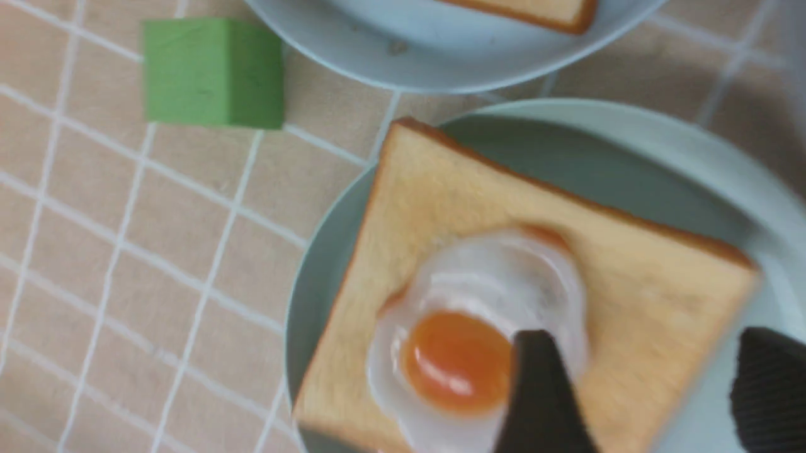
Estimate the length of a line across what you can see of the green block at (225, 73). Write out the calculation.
True size ≈ 4.5 cm
Edges: (145, 73), (282, 73)
Size in the image = 282 - 145 = 137 px
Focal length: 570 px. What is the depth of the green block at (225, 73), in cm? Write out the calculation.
Distance from the camera = focal length * true size / size in the image = 570 * 4.5 / 137 = 18.7 cm
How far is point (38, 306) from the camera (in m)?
0.27
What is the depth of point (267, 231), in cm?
22.6
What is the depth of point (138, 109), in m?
0.23
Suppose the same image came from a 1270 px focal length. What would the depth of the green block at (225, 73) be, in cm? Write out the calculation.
Distance from the camera = focal length * true size / size in the image = 1270 * 4.5 / 137 = 41.7 cm
